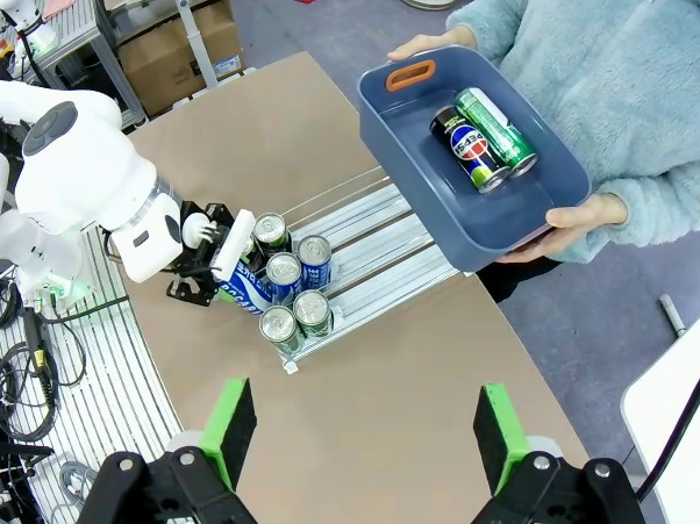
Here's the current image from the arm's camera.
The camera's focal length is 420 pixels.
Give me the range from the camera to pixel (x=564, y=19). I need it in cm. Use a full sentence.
Relative to the camera, pixel (x=564, y=19) sits at a depth of 47.0 centimetres.

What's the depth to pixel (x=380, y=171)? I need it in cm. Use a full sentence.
Seen from the camera, pixel (x=380, y=171) lies at a depth of 82.6 centimetres.

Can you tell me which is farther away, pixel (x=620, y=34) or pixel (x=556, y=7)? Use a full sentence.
As for pixel (x=620, y=34) and pixel (x=556, y=7), the farther away is pixel (x=556, y=7).

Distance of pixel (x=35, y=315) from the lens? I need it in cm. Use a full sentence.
The camera depth at pixel (x=35, y=315) is 80.5 centimetres.

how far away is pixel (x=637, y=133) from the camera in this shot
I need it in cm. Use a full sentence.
From where the picture was taken, pixel (x=637, y=133) is about 45.6 centimetres away.

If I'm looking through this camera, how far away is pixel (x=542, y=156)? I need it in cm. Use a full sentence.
Pixel (x=542, y=156) appears at a camera distance of 51.5 centimetres.

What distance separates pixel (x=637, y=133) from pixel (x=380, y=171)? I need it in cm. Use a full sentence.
Pixel (x=380, y=171) lies at a distance from pixel (x=637, y=133) of about 49.4 centimetres.

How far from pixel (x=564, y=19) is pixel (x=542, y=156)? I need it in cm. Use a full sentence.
As the crow flies, pixel (x=542, y=156) to pixel (x=564, y=19) is 21.3 centimetres.

